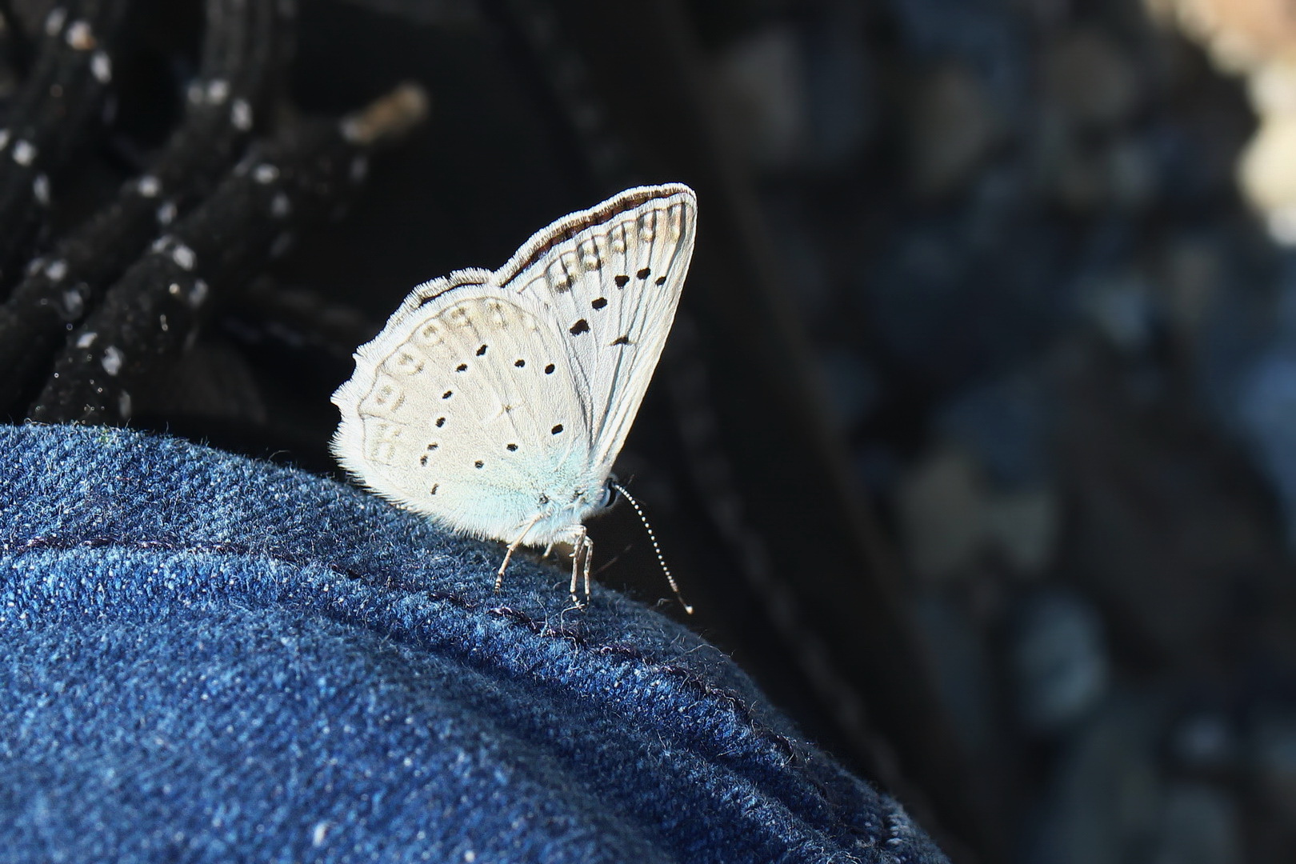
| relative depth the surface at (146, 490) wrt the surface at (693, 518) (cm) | -3.8 |
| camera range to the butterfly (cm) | 8.9 |
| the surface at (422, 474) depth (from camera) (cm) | 8.8 |
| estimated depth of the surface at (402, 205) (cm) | 10.6 |
